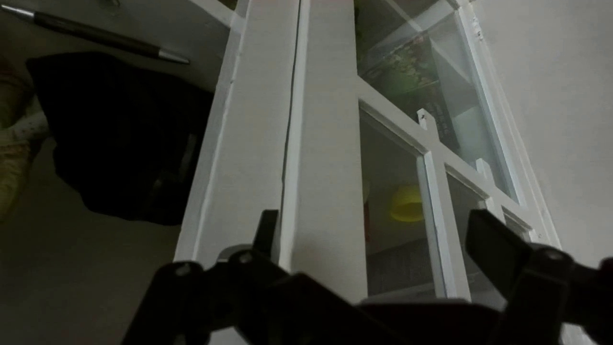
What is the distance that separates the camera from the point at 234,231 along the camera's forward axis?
0.172m

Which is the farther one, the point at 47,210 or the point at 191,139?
the point at 47,210

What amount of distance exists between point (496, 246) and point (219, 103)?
0.166 metres

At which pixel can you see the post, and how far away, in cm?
(254,120), 21.0 cm

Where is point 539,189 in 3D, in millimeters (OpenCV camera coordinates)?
(391, 26, 598)

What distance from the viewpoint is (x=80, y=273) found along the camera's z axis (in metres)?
0.484

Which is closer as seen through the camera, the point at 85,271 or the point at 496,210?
the point at 496,210

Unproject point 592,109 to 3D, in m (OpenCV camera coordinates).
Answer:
(0.470, -0.109, 0.585)

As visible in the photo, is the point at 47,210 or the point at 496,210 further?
the point at 47,210

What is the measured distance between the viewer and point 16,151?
11.15 inches

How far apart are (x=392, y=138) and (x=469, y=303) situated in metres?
0.242

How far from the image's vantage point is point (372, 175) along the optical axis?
17.20 inches

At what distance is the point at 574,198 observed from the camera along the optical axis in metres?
0.562

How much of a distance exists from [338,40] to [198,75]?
12.8cm

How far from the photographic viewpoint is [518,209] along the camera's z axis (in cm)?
47.6

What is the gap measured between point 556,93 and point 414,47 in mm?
290

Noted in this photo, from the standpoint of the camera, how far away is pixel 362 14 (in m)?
0.553

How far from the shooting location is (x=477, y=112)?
64.1 centimetres
